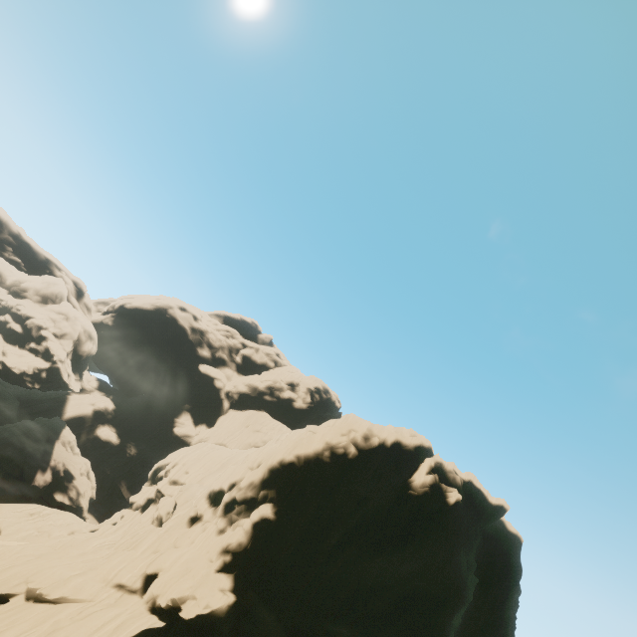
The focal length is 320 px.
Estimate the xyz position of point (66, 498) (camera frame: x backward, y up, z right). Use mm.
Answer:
(-55031, -31041, -43595)

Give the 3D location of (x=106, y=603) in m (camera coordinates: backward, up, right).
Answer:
(-21.25, -19.03, -14.11)

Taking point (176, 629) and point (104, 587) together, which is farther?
point (104, 587)

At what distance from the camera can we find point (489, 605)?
32281 mm

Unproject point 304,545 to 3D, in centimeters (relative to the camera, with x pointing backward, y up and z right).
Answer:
(-2498, -1784, -113)

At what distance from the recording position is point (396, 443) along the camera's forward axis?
93.8 ft

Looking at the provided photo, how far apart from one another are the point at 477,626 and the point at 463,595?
945 cm

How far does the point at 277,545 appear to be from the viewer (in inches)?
944

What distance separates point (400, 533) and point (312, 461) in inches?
336

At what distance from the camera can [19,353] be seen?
5753 centimetres

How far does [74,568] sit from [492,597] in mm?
38404

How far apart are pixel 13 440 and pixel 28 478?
9576 millimetres

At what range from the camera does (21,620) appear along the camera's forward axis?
1867 cm

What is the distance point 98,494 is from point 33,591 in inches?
2777

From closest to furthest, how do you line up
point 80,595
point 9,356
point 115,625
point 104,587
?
1. point 115,625
2. point 80,595
3. point 104,587
4. point 9,356

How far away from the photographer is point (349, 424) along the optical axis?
97.5 feet

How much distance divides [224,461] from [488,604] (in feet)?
111

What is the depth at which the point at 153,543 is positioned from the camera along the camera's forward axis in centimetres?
2683

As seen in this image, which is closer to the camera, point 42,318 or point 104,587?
point 104,587

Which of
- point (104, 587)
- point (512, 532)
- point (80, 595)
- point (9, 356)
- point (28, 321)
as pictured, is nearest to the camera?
point (80, 595)

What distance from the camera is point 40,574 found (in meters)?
21.9

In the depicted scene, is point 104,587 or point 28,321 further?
point 28,321

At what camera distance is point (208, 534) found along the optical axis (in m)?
27.1
